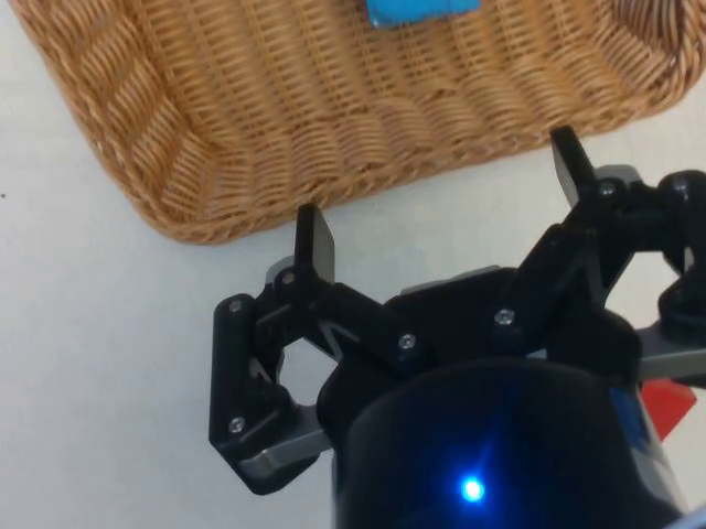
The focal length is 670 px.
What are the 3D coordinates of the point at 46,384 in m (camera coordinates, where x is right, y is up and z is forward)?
(-0.225, -0.079, 0.494)

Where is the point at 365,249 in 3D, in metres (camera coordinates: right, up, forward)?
(0.007, 0.017, 0.430)

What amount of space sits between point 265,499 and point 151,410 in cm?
12.1

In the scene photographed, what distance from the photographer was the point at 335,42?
0.358m

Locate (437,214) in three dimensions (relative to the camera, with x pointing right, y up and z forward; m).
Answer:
(0.051, 0.039, 0.416)

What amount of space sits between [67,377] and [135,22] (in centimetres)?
26.4

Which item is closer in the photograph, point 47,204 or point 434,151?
point 434,151

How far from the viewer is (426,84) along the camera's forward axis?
14.41 inches

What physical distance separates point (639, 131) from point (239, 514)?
41.5 centimetres

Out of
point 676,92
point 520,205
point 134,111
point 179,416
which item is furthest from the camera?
point 179,416

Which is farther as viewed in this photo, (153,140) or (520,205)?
(520,205)

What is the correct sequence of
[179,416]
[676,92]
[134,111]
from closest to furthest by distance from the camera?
[676,92] → [134,111] → [179,416]

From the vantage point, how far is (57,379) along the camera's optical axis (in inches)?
19.35

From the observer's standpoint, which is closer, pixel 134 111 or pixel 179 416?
pixel 134 111

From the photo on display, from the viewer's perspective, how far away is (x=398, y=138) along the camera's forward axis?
0.354 metres

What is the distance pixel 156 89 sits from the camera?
367 mm

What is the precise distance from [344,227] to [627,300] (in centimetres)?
19.1

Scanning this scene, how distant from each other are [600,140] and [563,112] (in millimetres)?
68

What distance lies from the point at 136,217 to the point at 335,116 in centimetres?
14.7

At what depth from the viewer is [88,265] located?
1.458 ft

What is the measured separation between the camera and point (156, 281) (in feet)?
1.472

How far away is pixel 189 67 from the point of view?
0.367 metres

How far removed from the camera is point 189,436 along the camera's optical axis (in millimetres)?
515
